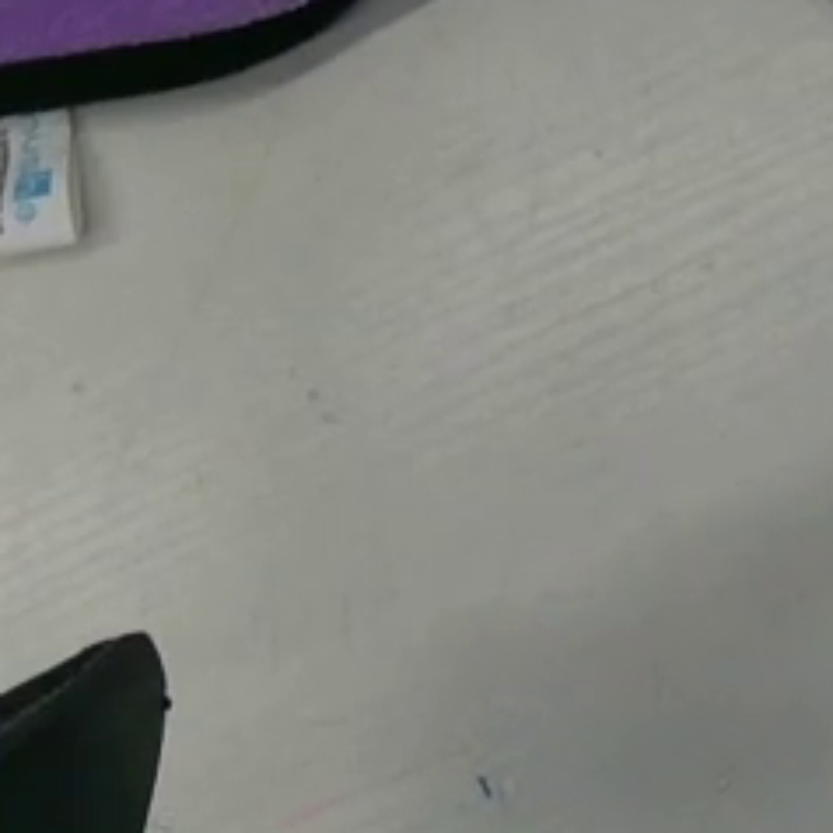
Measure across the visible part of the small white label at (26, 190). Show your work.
Physical size ~ 2.5 cm
Edge pixels: (26, 117), (26, 253)
Apparent size = 253 - 117 = 136 px
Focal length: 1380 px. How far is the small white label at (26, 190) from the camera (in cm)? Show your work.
Depth = focal length * physical size / apparent size = 1380 * 2.5 / 136 = 25.4 cm
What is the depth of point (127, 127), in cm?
24.8
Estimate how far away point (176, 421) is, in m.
0.251
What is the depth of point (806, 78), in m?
0.235
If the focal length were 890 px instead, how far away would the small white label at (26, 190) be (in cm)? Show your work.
Depth = focal length * physical size / apparent size = 890 * 2.5 / 136 = 16.4 cm
